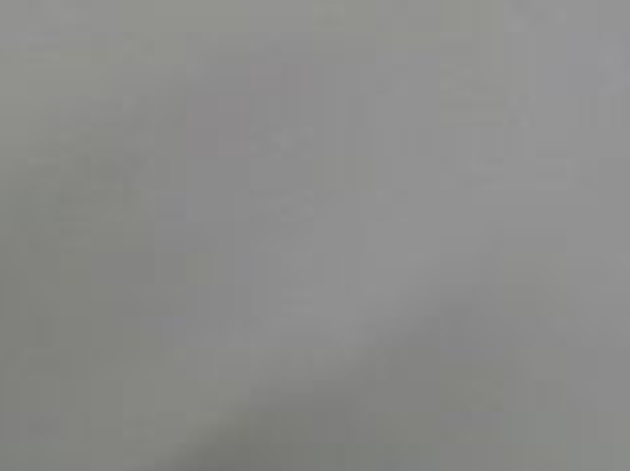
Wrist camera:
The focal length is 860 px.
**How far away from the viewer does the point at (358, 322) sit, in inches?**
Seen from the camera, the point at (358, 322) lies at a depth of 6.1 in.

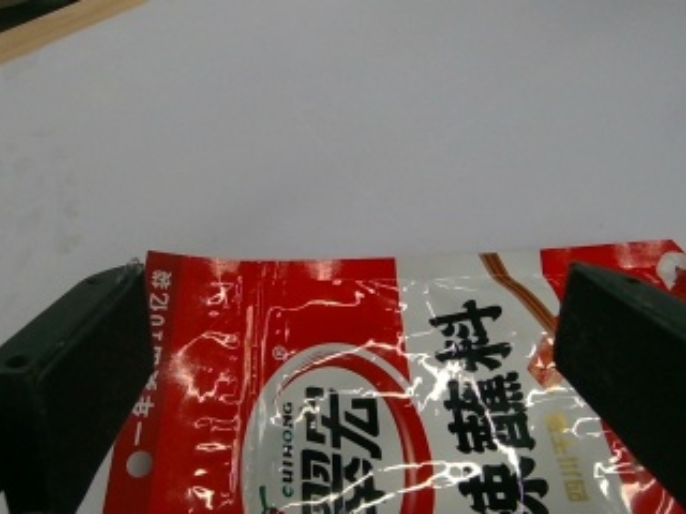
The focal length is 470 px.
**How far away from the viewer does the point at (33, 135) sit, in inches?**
Seen from the camera, the point at (33, 135) lies at a depth of 10.1 in.

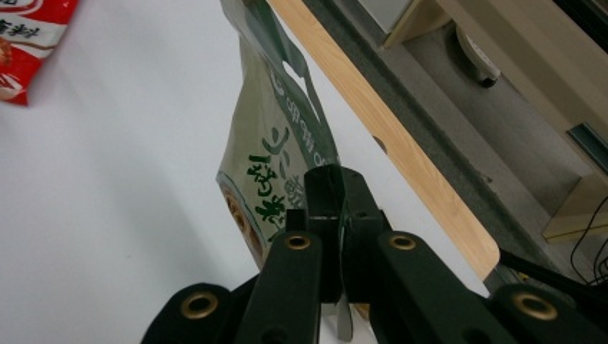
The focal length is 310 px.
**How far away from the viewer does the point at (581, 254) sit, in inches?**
Seen from the camera, the point at (581, 254) lies at a depth of 54.3 in.

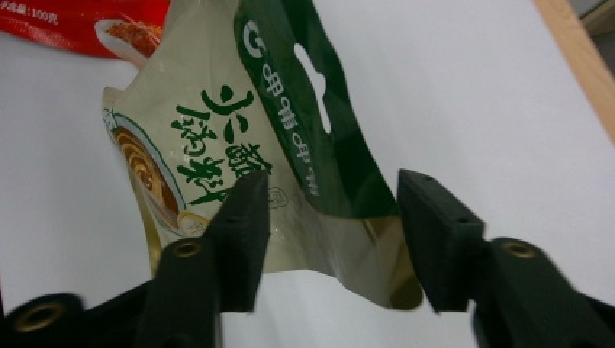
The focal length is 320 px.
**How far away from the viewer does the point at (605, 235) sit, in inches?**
Seen from the camera, the point at (605, 235) lies at a depth of 10.8 in.

